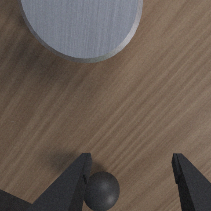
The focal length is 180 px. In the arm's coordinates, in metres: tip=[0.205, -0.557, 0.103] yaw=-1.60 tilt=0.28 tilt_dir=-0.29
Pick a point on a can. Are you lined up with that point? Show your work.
Can: at (82, 26)
Going straight down, the gripper lands at: (127, 123)
Error right in the picture ≈ -0.033 m
Error up in the picture ≈ 0.094 m
Picture right, in the arm's axes = (cos(yaw), sin(yaw)) = (cos(-1.60), sin(-1.60)) = (-0.029, -1.000)
Picture up, in the arm's axes = (-sin(yaw), cos(yaw)) = (1.000, -0.029)
Move = error right · picture right + error up · picture up = -0.033 · (-0.029, -1.000) + 0.094 · (1.000, -0.029) = (0.095, 0.030) m
Goal = tip + move = (0.205, -0.557) + (0.095, 0.030) = (0.300, -0.527) m
Distance to move = √(0.095² + 0.030²) = 0.100 m
Lined up (within 0.02 m)? 0.100 ≥ 0.02, so no
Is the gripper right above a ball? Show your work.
Ball: at (101, 191)
Going straight down, the gripper lands at: (127, 123)
Error right in the picture ≈ -0.028 m
Error up in the picture ≈ -0.057 m
Picture right, in the arm's axes = (cos(yaw), sin(yaw)) = (cos(-1.60), sin(-1.60)) = (-0.029, -1.000)
Picture up, in the arm's axes = (-sin(yaw), cos(yaw)) = (1.000, -0.029)
Move = error right · picture right + error up · picture up = -0.028 · (-0.029, -1.000) + (-0.057) · (1.000, -0.029) = (-0.056, 0.030) m
Goal = tip + move = (0.205, -0.557) + (-0.056, 0.030) = (0.149, -0.527) m
Distance to move = √((-0.056)² + 0.030²) = 0.064 m
Lined up (within 0.02 m)? 0.064 ≥ 0.02, so no
